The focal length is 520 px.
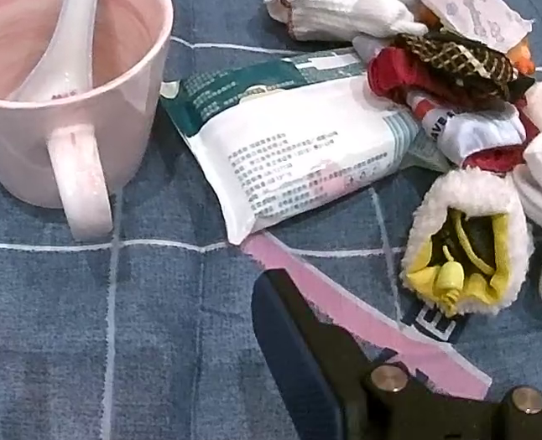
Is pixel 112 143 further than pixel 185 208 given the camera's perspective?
No

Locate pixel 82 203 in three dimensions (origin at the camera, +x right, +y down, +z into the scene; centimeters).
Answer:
(-5.5, -0.4, 14.3)

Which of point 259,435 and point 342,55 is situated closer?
point 259,435

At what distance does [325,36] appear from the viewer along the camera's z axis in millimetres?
273

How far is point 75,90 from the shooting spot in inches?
8.16

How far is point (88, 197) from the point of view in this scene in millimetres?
144

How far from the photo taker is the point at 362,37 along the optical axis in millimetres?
246

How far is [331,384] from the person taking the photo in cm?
8.5

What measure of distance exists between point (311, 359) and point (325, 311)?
120 mm

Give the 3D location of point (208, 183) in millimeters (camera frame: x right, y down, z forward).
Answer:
(-28, -16, 228)

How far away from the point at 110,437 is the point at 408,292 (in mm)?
136

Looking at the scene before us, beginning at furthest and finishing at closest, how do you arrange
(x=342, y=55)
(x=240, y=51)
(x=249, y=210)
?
(x=240, y=51), (x=342, y=55), (x=249, y=210)

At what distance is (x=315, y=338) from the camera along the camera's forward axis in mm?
96

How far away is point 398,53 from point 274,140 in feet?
0.222

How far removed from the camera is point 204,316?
197 mm

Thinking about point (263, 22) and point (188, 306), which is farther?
point (263, 22)

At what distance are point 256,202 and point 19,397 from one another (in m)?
0.115

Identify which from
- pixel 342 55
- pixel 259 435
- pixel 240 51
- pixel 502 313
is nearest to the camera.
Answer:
pixel 259 435

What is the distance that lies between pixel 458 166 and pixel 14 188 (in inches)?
7.49

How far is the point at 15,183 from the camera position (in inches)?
7.48

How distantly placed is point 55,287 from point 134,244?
0.120 feet

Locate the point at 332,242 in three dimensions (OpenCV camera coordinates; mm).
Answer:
(28, 10, 230)

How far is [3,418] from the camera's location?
15.7 centimetres
